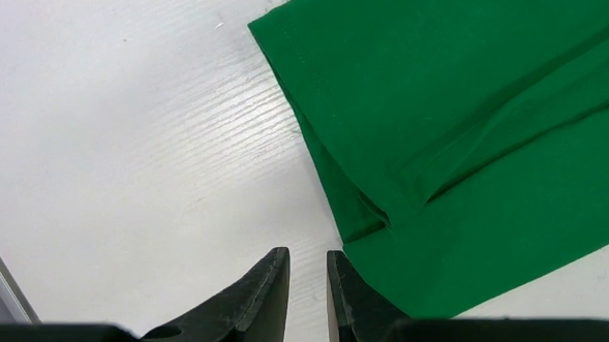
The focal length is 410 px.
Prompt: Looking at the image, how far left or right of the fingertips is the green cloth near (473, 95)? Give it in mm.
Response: 93 mm to the right.

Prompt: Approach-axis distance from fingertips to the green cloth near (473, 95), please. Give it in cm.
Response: 12.2 cm.

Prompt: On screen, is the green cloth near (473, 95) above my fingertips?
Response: Yes.

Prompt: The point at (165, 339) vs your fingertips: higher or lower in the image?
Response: Lower.

